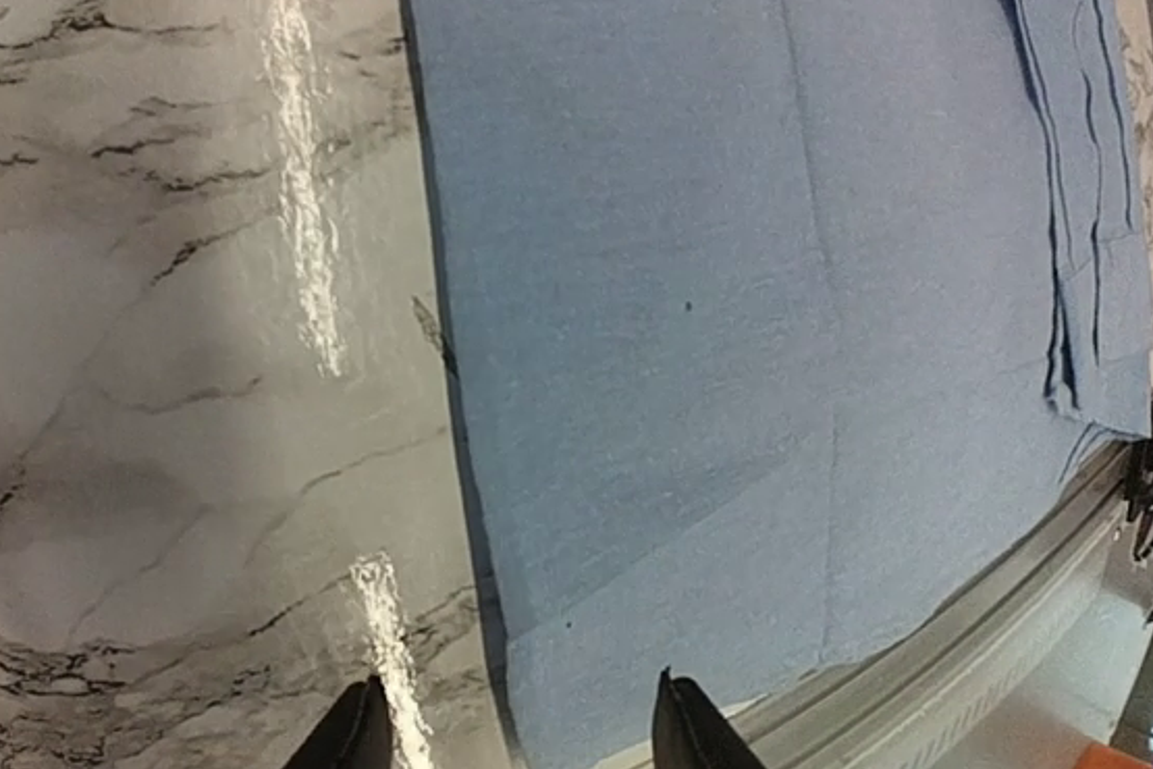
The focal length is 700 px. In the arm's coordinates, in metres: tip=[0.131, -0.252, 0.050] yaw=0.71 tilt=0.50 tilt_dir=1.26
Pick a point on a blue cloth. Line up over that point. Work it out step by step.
Blue cloth: pixel (790, 231)
Where the gripper would land: (430, 587)
Gap right in the image ≈ 0.091 m
Gap up in the image ≈ 0.067 m
Image right, in the arm's axes = (cos(yaw), sin(yaw)) = (cos(0.71), sin(0.71)) = (0.758, 0.652)
Image up, in the arm's axes = (-sin(yaw), cos(yaw)) = (-0.652, 0.758)
Move = gap right · image right + gap up · image up = 0.091 · (0.758, 0.652) + 0.067 · (-0.652, 0.758) = (0.025, 0.110) m
Goal = tip + move = (0.131, -0.252) + (0.025, 0.110) = (0.156, -0.142) m
Distance to move = √(0.025² + 0.110²) = 0.113 m
Lined up to begin with (within 0.02 m)? 0.113 ≥ 0.02, so no
